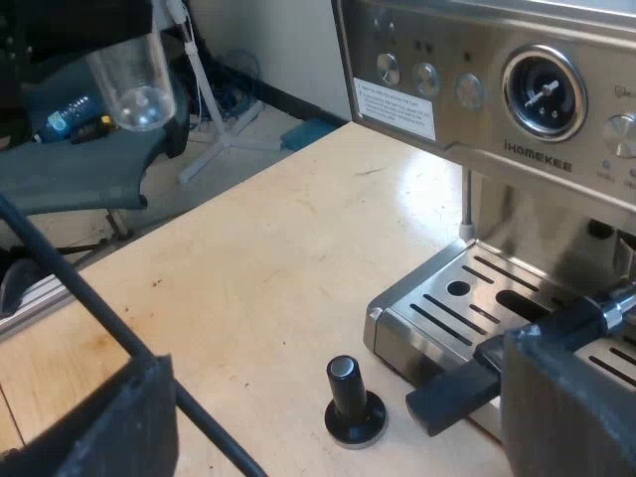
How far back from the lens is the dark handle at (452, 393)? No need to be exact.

31 cm

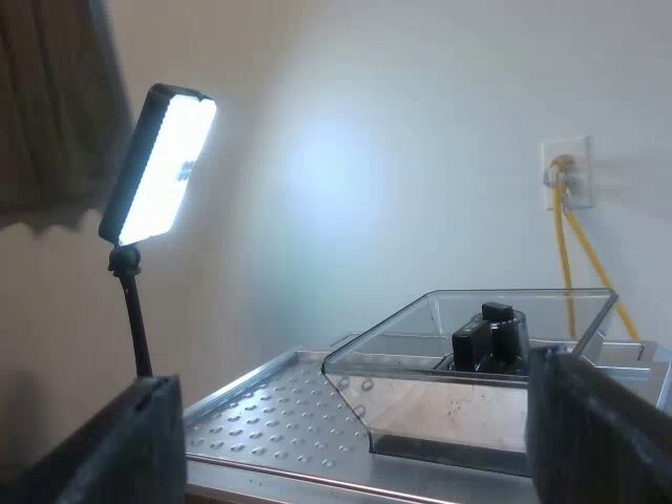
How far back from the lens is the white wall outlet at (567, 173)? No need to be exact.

109 cm

